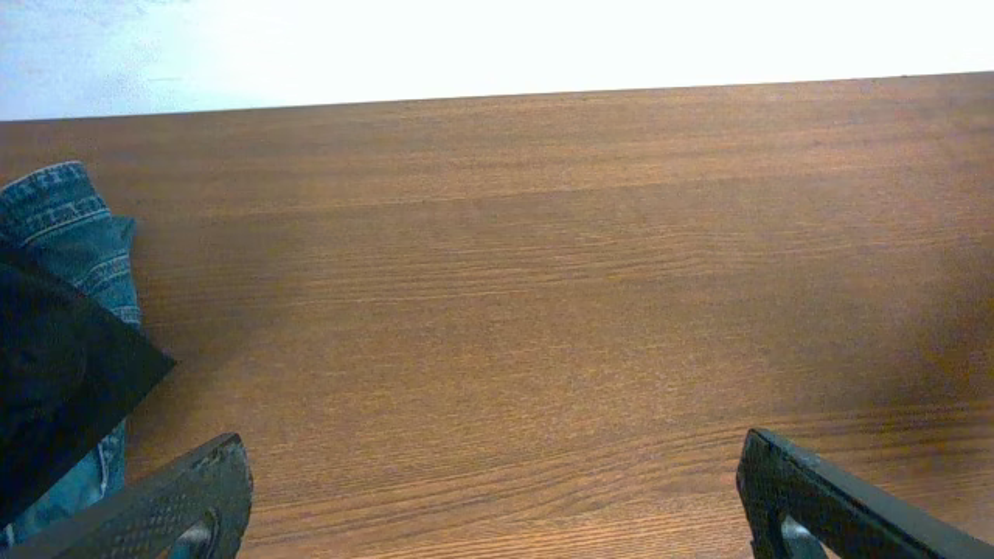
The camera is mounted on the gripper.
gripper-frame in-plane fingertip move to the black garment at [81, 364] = 22.0 centimetres left, 8.3 centimetres down
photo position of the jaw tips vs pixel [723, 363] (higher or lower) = lower
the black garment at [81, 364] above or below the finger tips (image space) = above
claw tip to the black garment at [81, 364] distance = 27.6 centimetres
